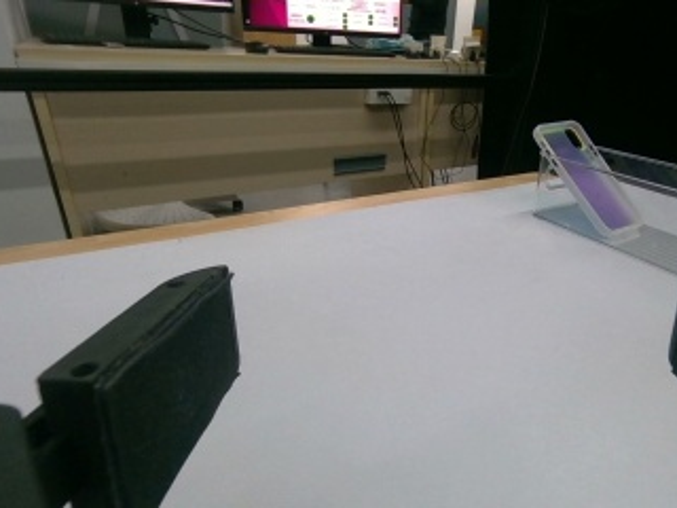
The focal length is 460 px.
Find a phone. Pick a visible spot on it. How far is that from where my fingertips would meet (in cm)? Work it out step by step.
Where the fingertips would meet: pixel (443, 284), depth: about 11.4 cm
Phone: pixel (570, 153), depth: about 50.1 cm
Ahead = object depth - fingertip depth = 50.1 - 11.4 = 38.7 cm
Right of the fingertips: about 17.1 cm
Down from the fingertips: about -11.7 cm
Total distance = sqrt(ahead^2 + right^2 + down^2) = sqrt(38.7^2 + 17.1^2 + (-11.7)^2) = 43.9 cm
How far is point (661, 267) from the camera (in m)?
0.41
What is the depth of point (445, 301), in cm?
34.1
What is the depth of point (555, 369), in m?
0.28
